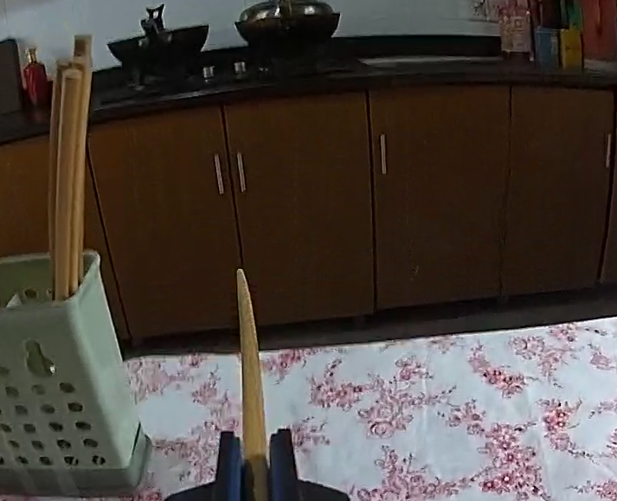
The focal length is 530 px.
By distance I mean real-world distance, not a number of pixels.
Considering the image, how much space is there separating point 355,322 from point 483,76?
82.3 cm

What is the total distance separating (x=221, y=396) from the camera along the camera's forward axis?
0.38 m

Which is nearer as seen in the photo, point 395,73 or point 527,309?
point 395,73

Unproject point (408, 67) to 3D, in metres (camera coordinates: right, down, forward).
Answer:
(0.293, -0.528, 1.454)

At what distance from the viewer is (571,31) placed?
63.28 inches

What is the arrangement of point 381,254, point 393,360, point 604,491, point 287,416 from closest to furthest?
point 604,491
point 287,416
point 393,360
point 381,254

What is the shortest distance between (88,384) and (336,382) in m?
0.19

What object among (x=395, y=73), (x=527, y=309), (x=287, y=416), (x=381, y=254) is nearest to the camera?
(x=287, y=416)

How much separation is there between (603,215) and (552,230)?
19.7 centimetres

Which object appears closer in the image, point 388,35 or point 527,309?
point 527,309

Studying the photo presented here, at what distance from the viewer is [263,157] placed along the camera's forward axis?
4.489 feet

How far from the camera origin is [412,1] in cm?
175.2

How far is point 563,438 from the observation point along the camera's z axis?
313 mm

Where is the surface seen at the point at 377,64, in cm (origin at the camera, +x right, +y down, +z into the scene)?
(22.5, -59.0, 160.6)

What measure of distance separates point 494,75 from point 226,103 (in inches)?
28.39

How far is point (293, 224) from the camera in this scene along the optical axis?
4.748ft

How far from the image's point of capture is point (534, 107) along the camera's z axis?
137.2cm

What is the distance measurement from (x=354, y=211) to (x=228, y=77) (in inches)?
19.99

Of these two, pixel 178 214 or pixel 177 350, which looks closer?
pixel 178 214

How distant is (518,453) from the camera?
0.997 ft

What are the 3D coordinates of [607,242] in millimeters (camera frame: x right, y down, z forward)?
(983, -53, 1550)

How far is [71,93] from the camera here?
0.546 ft

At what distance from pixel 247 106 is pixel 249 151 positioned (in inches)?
4.68
